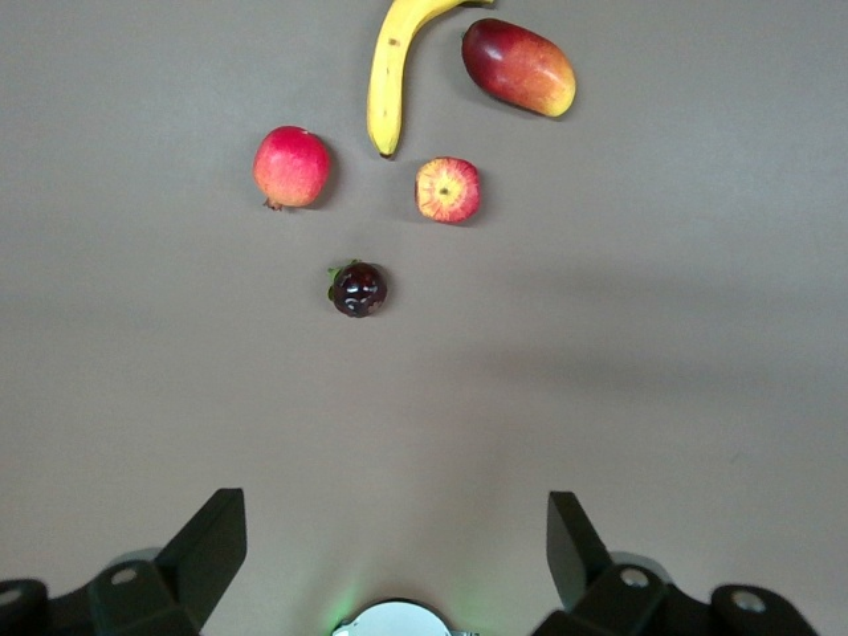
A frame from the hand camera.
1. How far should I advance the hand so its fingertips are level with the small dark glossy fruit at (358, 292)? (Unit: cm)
38.9 cm
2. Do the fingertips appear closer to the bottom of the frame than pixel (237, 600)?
No
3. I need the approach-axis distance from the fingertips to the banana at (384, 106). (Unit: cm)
37.2 cm
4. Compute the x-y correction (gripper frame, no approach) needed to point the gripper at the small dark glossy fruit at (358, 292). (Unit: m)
Left 0.064 m, up 0.062 m
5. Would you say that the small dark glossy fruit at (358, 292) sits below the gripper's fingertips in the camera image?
No
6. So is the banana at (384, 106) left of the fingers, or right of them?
Left
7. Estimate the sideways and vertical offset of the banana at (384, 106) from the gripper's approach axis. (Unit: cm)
Left 3.4 cm, up 24.8 cm
